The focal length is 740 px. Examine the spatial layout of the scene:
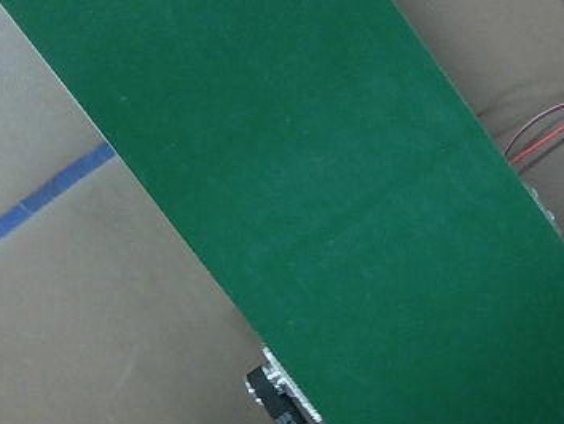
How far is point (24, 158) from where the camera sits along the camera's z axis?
1.400ft

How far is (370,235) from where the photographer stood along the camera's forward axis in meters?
0.360

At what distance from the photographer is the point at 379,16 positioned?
1.137 feet

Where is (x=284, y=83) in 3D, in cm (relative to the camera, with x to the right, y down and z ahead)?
(0.1, -6.1, 35.1)

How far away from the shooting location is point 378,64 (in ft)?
1.147

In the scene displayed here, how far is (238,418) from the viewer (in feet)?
1.463

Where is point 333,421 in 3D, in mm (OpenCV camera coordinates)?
(26, 104, 370)

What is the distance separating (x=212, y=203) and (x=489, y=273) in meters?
0.140

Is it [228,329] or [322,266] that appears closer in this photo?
[322,266]

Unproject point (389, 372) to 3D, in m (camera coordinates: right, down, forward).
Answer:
(0.054, 0.080, 0.369)

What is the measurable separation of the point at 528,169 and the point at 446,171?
3.85 inches

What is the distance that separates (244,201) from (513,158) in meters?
0.171

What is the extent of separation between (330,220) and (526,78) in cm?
15.7

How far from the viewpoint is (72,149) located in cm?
42.6

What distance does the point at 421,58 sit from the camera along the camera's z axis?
349 mm

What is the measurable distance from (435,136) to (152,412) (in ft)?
0.771

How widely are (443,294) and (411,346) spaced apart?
31mm

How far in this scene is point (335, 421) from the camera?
1.214 feet

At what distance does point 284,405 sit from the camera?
39.4 cm

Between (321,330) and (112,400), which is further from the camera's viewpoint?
(112,400)

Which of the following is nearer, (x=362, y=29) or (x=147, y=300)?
(x=362, y=29)
